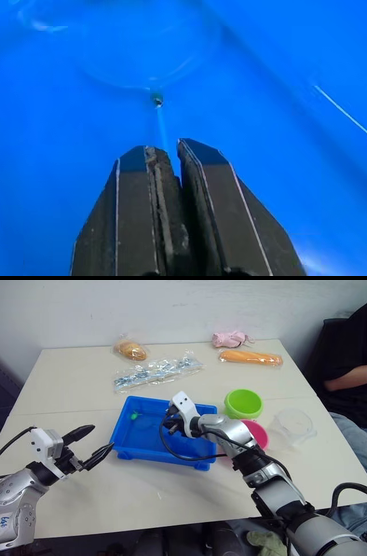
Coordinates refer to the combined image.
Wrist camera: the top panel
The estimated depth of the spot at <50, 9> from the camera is 7 in.
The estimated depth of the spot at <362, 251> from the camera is 5 in.
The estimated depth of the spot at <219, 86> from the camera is 6 in.
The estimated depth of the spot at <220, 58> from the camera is 7 in.
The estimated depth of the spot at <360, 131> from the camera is 5 in.
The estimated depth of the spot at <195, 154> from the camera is 3 in.
